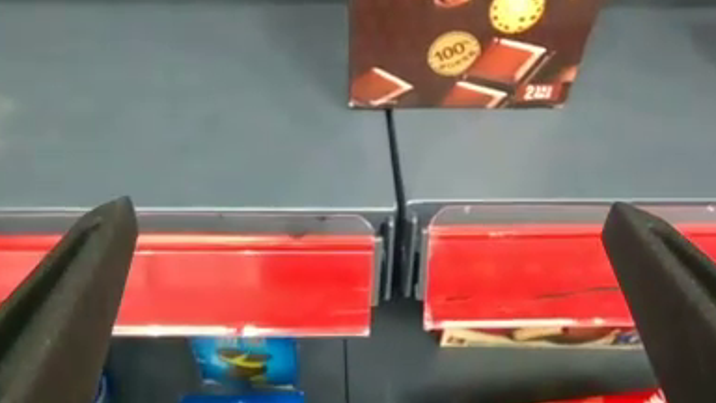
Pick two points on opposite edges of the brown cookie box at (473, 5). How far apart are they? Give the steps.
True size ≈ 8.8 cm
Edge pixels: (349, 5), (601, 5)
Apparent size = 601 − 349 = 252 px
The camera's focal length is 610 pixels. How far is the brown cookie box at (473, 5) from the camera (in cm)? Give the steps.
Distance = focal length × true size / apparent size = 610 × 8.8 / 252 = 21.3 cm
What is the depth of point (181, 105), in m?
0.249
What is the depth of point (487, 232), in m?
0.209
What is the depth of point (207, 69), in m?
0.264
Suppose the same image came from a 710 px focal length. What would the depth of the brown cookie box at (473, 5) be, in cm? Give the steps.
Distance = focal length × true size / apparent size = 710 × 8.8 / 252 = 24.8 cm
